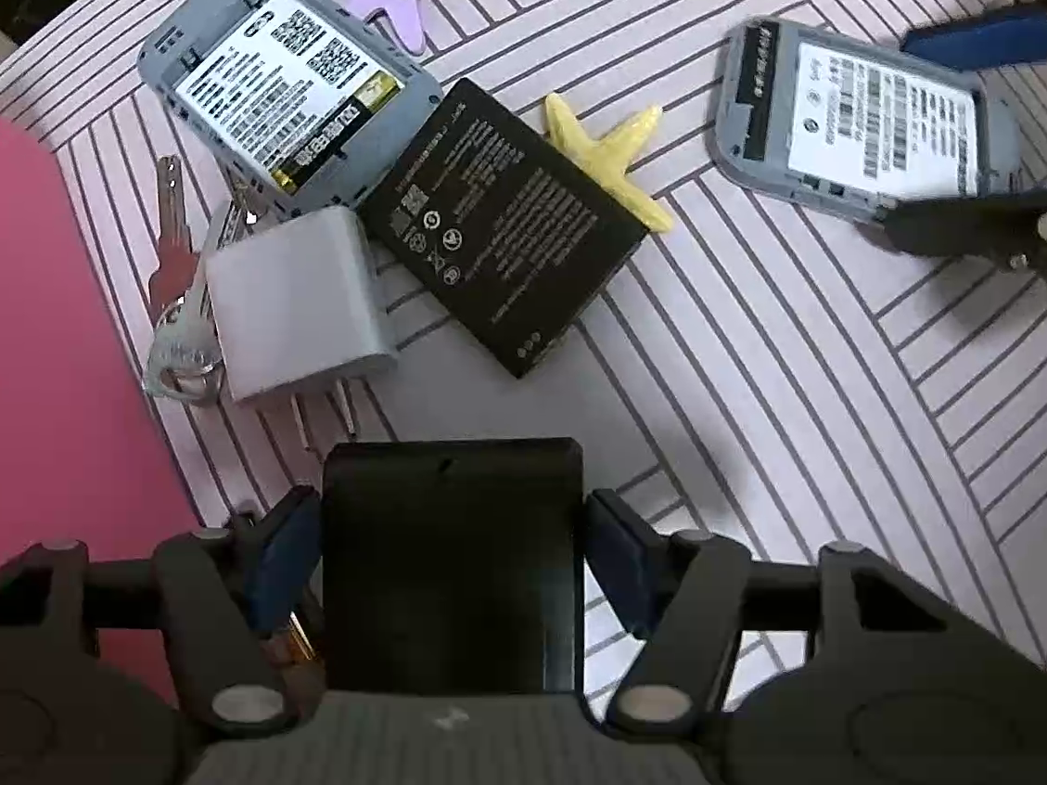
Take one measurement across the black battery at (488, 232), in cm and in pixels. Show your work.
True size ≈ 4.8 cm
Edge pixels: (435, 296), (558, 151)
Apparent size = √((558 - 435)² + (296 - 151)²) = 190 px
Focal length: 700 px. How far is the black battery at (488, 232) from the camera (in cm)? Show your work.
Depth = focal length × true size / apparent size = 700 × 4.8 / 190 = 17.7 cm
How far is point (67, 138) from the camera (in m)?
0.22
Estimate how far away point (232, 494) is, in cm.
18.3
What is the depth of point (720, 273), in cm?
17.3
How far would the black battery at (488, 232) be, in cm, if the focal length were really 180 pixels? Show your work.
Depth = focal length × true size / apparent size = 180 × 4.8 / 190 = 4.5 cm
